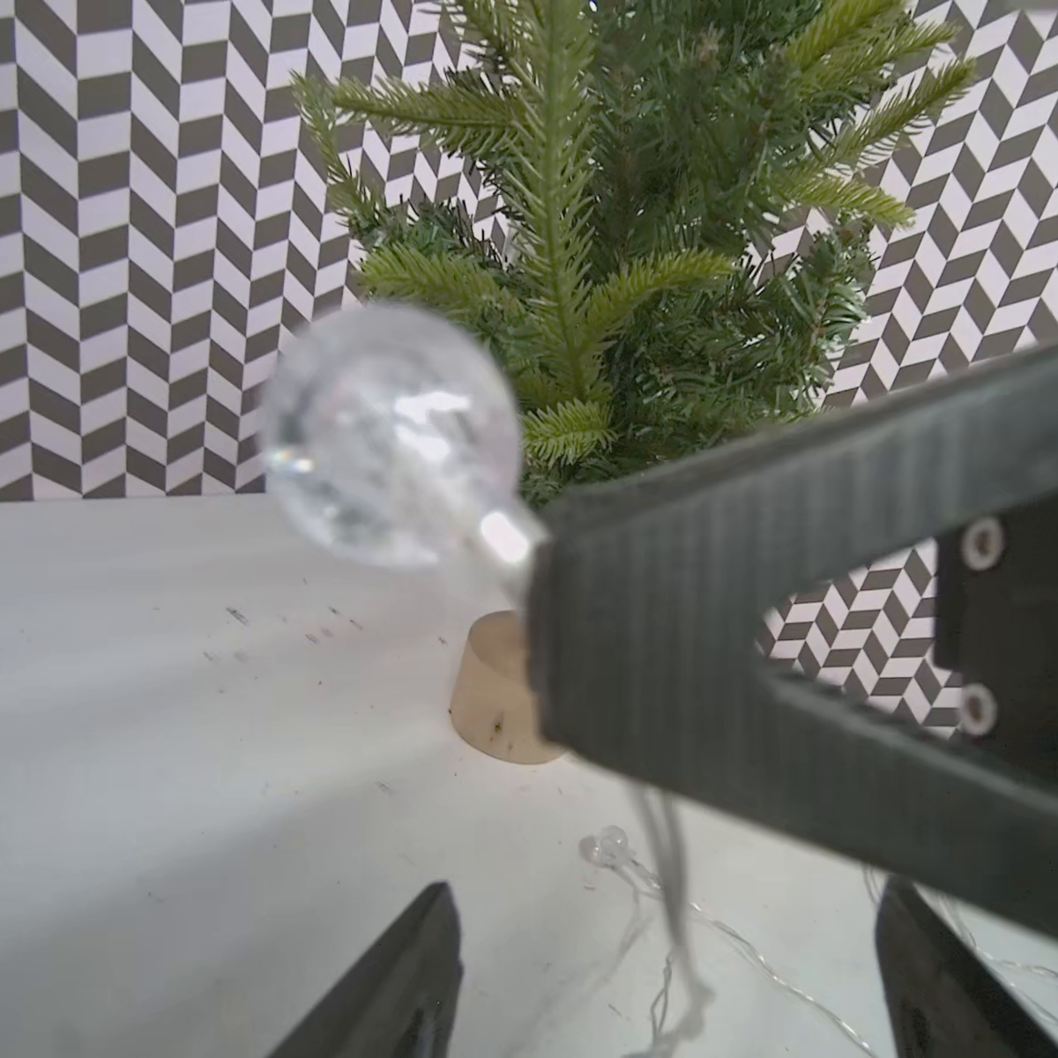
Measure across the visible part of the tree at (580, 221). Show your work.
Real span ≈ 23.4 cm
Endpoints: (367, 293), (955, 96)
Span in the image = sqrt((955 - 367)^2 + (293 - 96)^2) = 620 px
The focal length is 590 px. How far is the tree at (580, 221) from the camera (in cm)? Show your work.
Distance from the camera = focal length * real span / span in the image = 590 * 23.4 / 620 = 22.3 cm
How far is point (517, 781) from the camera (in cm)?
31.9
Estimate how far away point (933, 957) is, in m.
0.070
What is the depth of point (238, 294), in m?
0.446
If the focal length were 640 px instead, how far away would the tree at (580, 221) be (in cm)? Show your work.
Distance from the camera = focal length * real span / span in the image = 640 * 23.4 / 620 = 24.2 cm
